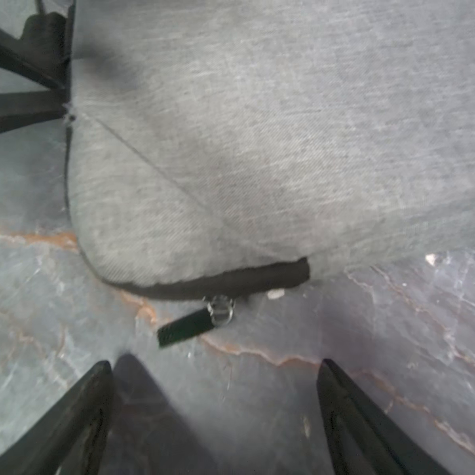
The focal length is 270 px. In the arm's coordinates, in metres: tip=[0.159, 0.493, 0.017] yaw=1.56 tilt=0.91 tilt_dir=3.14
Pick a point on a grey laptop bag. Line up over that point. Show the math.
Grey laptop bag: pixel (253, 144)
Where the gripper would land: (219, 384)
Gap right in the image ≈ 0.012 m
Gap up in the image ≈ 0.074 m
Image right, in the arm's axes = (cos(yaw), sin(yaw)) = (cos(1.56), sin(1.56)) = (0.011, 1.000)
Image up, in the arm's axes = (-sin(yaw), cos(yaw)) = (-1.000, 0.011)
Move = gap right × image right + gap up × image up = 0.012 × (0.011, 1.000) + 0.074 × (-1.000, 0.011) = (-0.074, 0.013) m
New position = tip + move = (0.159, 0.493) + (-0.074, 0.013) = (0.085, 0.506) m
Length of the move = √((-0.074)² + 0.013²) = 0.075 m
Lined up before moving (within 0.02 m)? 0.075 ≥ 0.02, so no
